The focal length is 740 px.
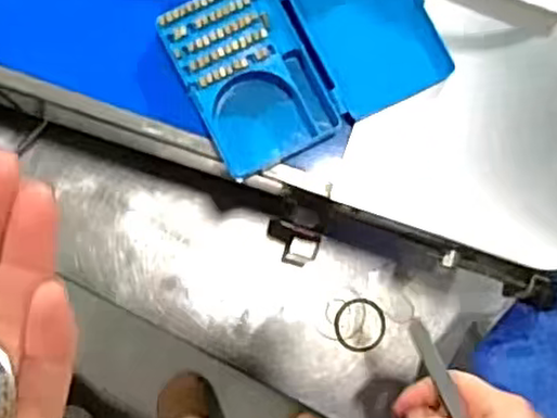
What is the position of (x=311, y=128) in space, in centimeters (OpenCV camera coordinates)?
(1.9, -4.6, 42.1)

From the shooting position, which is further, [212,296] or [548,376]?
[212,296]

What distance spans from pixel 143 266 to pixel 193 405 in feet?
2.348

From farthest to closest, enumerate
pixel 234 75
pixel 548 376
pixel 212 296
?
pixel 212 296 > pixel 548 376 > pixel 234 75

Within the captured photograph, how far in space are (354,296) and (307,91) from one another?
216 millimetres

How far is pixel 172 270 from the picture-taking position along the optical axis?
1.891ft

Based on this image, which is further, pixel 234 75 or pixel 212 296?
pixel 212 296

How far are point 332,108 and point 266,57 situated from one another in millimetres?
47

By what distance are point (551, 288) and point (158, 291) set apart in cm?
28.8

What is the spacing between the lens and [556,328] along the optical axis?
1.511 feet

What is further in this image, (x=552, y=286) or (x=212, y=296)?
(x=212, y=296)

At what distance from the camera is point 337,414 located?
583 millimetres

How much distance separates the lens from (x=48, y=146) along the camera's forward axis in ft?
1.887

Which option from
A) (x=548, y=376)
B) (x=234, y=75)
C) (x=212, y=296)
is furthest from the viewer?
(x=212, y=296)

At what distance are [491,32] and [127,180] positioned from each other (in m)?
0.291

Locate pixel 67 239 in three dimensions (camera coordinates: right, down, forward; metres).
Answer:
(-0.159, 0.023, 0.562)

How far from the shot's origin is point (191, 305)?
0.578 metres

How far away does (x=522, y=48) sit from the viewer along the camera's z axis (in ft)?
1.483

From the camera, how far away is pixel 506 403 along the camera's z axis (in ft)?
1.314

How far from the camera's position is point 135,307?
1.874 feet

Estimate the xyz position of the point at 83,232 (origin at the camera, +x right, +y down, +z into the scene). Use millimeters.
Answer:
(-148, 18, 567)

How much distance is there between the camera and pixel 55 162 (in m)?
0.572

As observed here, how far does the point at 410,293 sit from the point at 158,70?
0.276 meters
